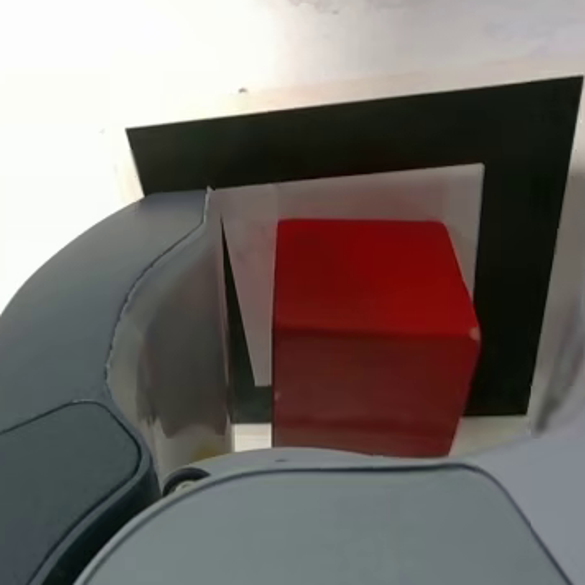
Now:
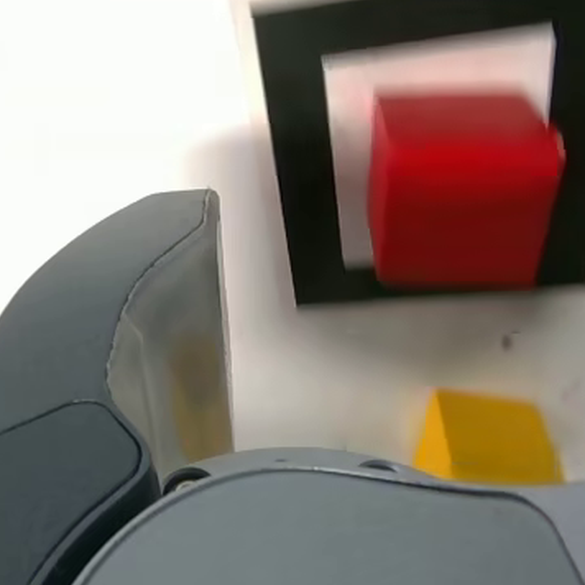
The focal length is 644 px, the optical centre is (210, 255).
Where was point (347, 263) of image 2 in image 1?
[257, 381]
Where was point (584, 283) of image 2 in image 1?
[522, 412]
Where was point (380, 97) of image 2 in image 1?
[282, 225]
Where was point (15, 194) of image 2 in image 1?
out of view
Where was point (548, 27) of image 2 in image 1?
[478, 166]
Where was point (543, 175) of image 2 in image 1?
[457, 372]
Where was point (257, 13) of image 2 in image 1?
[135, 141]
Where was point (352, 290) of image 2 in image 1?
[268, 409]
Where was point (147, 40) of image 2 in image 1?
[10, 162]
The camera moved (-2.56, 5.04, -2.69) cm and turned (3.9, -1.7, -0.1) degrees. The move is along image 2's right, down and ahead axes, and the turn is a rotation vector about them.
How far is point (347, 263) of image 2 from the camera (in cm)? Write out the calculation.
In image 1: (257, 381)
Lens distortion: small
With the camera's turn undone = (257, 381) rotated by (-3.9, 1.7, 0.1) degrees = (277, 428)
Parallax in y = 428 − 263 = 165 px
Pixels from centre = 428 − 255 = 173 px
Depth = (focal length × move down − pixels from centre × move ahead) ÷ parallax = (644 × 5.04 − 173 × (-2.69)) ÷ 165 = (3245.76 − (-465.37)) ÷ 165 = 3711.13 ÷ 165 = 22.5 cm
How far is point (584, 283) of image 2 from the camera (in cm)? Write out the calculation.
In image 1: (522, 412)
Lens distortion: small
With the camera's turn undone = (522, 412) rotated by (-3.9, 1.7, 0.1) degrees = (552, 463)
Parallax in y = 463 − 283 = 180 px
Pixels from centre = 463 − 255 = 208 px
Depth = (focal length × move down − pixels from centre × move ahead) ÷ parallax = (644 × 5.04 − 208 × (-2.69)) ÷ 180 = (3245.76 − (-559.52)) ÷ 180 = 3805.28 ÷ 180 = 21.1 cm
